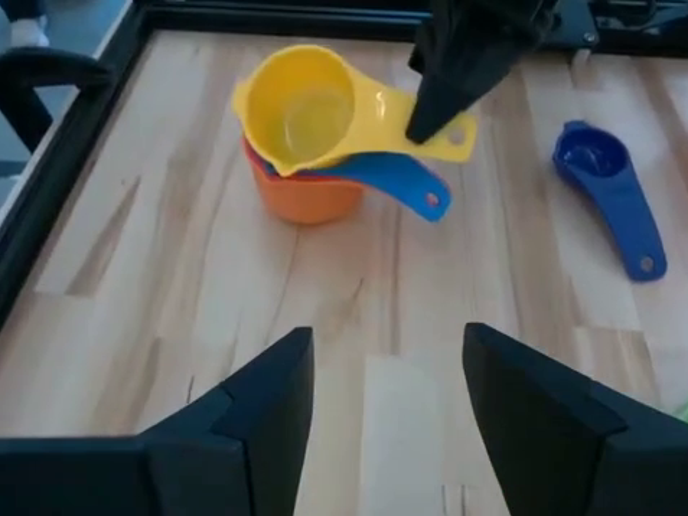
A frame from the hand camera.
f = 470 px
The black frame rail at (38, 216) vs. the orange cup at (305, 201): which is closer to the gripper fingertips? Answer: the orange cup
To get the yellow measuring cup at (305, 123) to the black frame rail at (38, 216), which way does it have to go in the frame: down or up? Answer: down
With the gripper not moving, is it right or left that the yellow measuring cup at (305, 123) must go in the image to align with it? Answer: right
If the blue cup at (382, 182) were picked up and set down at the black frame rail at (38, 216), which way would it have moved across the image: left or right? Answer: left
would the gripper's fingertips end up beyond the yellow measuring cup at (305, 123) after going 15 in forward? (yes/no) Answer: yes
